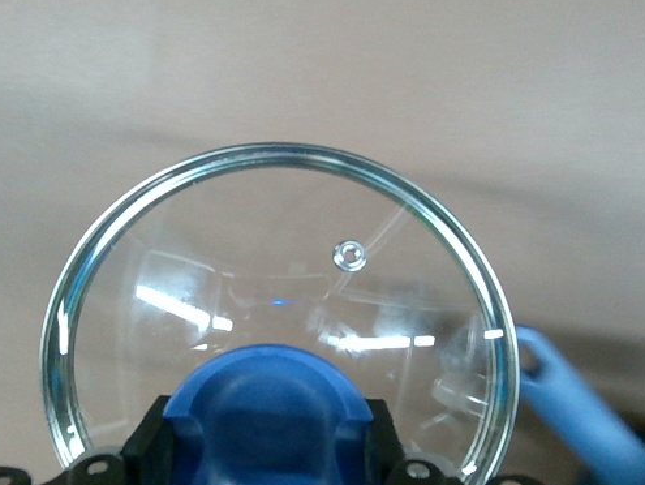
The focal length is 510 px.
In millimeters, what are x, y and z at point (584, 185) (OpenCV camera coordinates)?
(182, -39, 358)

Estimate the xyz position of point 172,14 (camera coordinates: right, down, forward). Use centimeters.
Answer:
(-10.2, -15.5, 34.1)

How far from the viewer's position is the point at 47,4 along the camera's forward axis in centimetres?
34.1

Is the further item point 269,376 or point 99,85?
point 99,85

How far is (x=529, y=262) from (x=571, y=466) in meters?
0.17

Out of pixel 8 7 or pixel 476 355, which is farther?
pixel 8 7

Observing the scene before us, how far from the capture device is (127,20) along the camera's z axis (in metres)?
0.34

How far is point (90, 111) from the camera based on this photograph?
35.6 cm

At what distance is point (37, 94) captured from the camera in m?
0.35

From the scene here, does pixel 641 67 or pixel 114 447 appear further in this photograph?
pixel 641 67

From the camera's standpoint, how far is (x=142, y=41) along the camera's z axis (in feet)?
1.13

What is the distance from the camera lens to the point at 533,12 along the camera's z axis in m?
0.34

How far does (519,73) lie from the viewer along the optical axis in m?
0.34

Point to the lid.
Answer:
(284, 283)

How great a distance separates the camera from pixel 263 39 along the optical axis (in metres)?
0.34

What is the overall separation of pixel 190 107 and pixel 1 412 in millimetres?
304

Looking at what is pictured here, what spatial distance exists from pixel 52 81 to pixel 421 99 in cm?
26.1

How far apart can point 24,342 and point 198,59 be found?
0.27 metres
